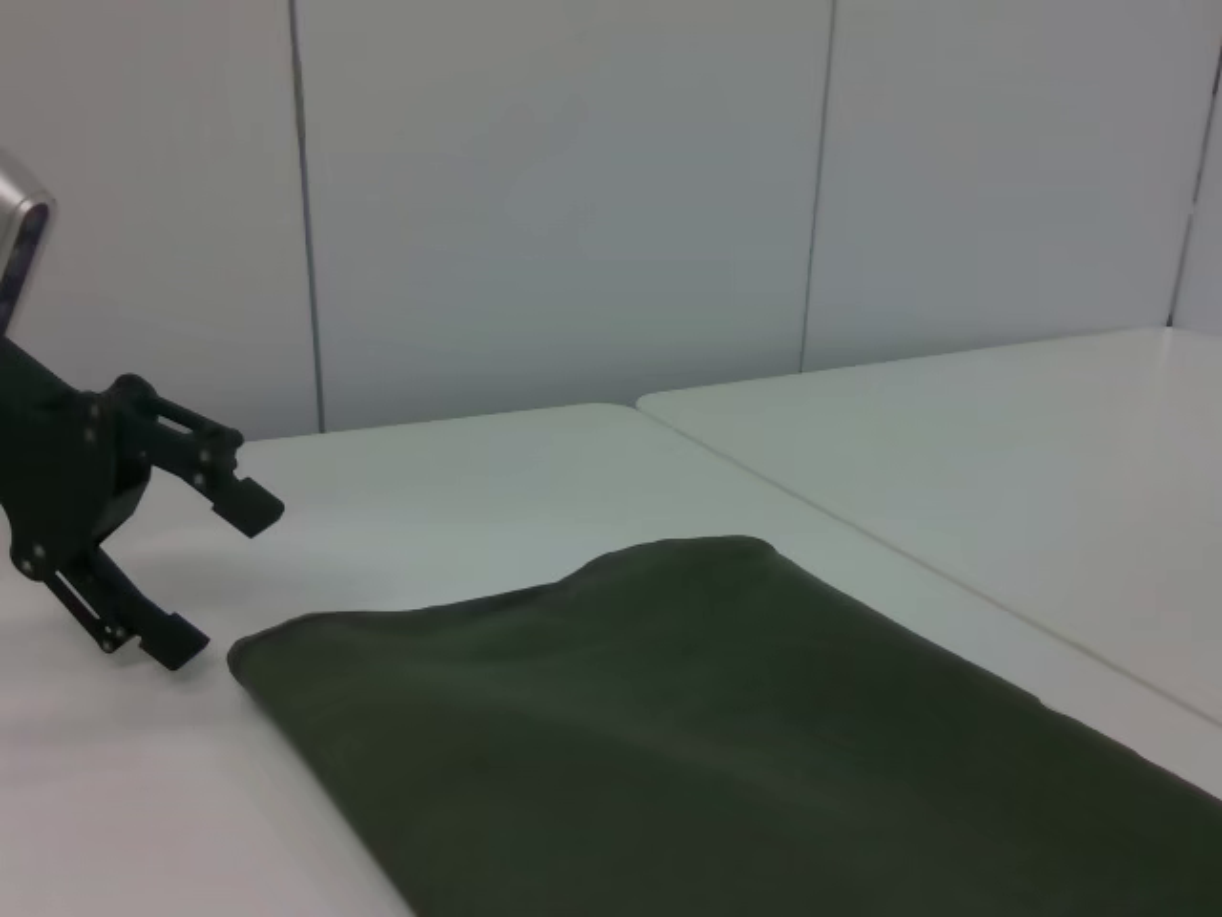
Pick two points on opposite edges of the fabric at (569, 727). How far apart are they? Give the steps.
Physical span ≈ 30.0 cm
Edge pixels: (279, 727), (1083, 727)
Span in pixels = 1083 - 279 = 804 px
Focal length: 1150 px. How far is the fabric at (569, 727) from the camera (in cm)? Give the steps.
Depth = focal length × physical span / span in pixels = 1150 × 30.0 / 804 = 42.9 cm
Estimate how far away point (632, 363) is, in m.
0.885
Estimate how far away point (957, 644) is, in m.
0.503
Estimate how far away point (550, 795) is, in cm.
39.3
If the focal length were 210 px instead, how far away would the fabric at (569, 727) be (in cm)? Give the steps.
Depth = focal length × physical span / span in pixels = 210 × 30.0 / 804 = 7.8 cm
